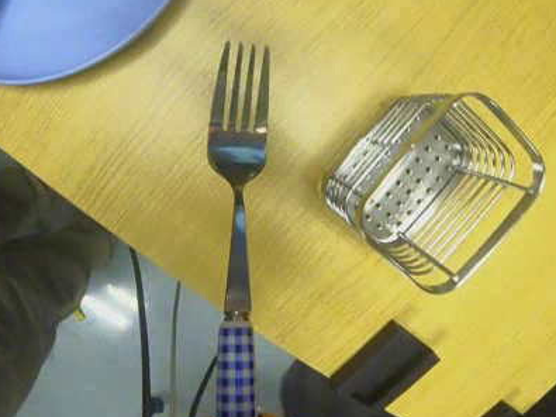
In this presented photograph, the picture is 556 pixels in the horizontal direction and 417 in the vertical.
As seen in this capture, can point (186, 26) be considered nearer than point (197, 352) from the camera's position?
Yes

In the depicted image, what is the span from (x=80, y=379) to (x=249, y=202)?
0.919 metres

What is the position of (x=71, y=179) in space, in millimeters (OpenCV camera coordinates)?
(-138, -24, 287)

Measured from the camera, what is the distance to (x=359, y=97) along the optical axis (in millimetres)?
298

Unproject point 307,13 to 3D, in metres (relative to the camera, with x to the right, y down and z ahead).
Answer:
(0.021, -0.148, 0.280)

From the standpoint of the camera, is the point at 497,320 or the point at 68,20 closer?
the point at 68,20

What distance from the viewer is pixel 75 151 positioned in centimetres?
28.4

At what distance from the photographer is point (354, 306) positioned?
334mm

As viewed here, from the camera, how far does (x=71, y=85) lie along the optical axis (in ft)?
0.900

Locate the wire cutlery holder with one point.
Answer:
(437, 185)

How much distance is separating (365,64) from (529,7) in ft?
0.521

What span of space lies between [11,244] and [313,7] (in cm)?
49.5

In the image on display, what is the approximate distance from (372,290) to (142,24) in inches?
10.23

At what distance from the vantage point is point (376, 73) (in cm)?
29.5

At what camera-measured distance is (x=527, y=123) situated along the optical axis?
316 millimetres

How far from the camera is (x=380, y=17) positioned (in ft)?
0.936

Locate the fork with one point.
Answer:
(238,179)

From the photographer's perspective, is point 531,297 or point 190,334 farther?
point 190,334

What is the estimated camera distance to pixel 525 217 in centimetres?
33.6
